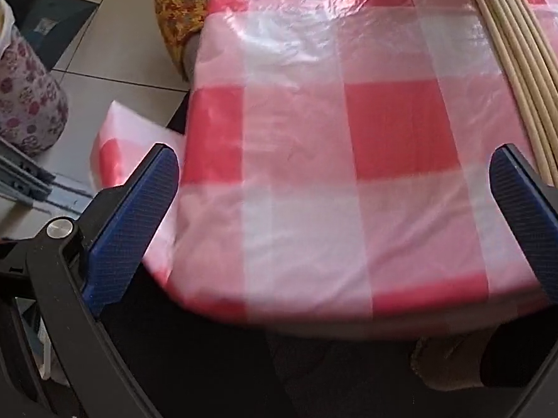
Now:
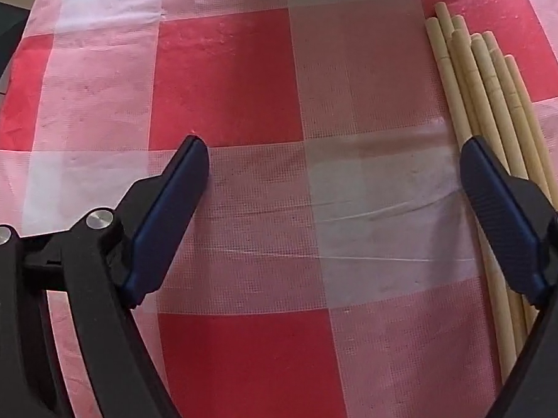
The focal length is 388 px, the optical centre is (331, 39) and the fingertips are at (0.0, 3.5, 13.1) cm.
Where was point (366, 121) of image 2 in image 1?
[443, 2]
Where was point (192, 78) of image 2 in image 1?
out of view
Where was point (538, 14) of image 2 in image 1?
out of view
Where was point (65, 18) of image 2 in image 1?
out of view
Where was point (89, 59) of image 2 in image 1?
out of view
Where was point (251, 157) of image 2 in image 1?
[390, 12]
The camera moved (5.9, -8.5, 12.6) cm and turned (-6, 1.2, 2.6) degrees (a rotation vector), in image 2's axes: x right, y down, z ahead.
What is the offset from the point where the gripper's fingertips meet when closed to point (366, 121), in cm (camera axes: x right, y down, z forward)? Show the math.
Match in image 1: (443, 2)
Lens distortion: small
Corrected for the turn = (443, 2) rotated by (6, -1.2, -2.6) degrees = (433, -44)
Parallax in y = -44 - 121 = -165 px
Pixels from centre = -44 - 39 = -83 px
Depth = (focal length * move down - pixels from centre * move ahead) / parallax = (388 * (-8.5) - (-83) * 12.6) / (-165) = (-3298 - (-1045.8)) / (-165) = -2252.2 / (-165) = 13.6 cm
Right of the camera = (x - centre x) * depth / focal length = (366 - 331) * 13.6 / 388 = 1.2 cm
Down from the camera = (y - centre y) * depth / focal length = (121 - 39) * 13.6 / 388 = 2.9 cm
Offset = (right, down, depth) - fingertips = (1.2, 2.9, 13.6) - (0.0, 3.5, 13.1) = (1.2, -0.6, 0.5) cm
Between the fingers? maybe
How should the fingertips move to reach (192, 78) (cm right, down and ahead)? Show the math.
Match in image 1: out of view, so can't triangulate
Depth by eye ≈ 13.9 cm
Right of the camera ≈ -5.2 cm
Down from the camera ≈ 1.5 cm
Offset = (right, down, depth) - fingertips = (-5.2, 1.5, 13.9) - (0.0, 3.5, 13.1) = (-5.2, -2.0, 0.8) cm
Between the fingers? no
